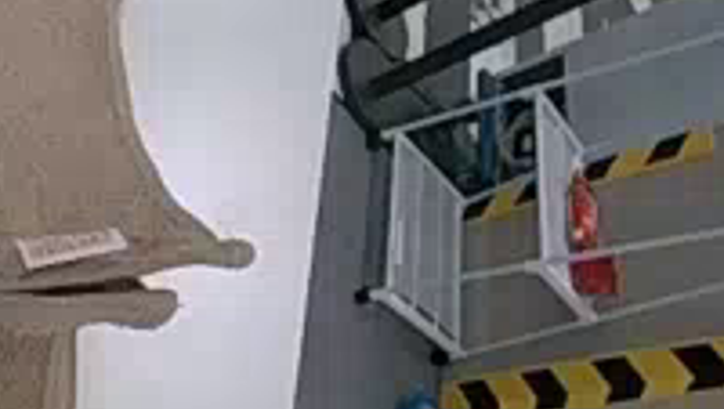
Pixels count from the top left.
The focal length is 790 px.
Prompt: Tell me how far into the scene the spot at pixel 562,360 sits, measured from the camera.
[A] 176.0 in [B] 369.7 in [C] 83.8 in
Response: [C]

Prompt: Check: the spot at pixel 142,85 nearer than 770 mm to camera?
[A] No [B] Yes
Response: [B]

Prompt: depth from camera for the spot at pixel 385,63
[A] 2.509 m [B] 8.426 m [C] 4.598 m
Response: [A]

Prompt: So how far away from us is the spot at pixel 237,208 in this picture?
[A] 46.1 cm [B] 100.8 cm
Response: [A]

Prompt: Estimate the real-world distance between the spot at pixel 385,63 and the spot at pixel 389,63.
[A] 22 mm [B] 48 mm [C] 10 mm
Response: [A]

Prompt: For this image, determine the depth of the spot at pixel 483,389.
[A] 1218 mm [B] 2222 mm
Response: [B]

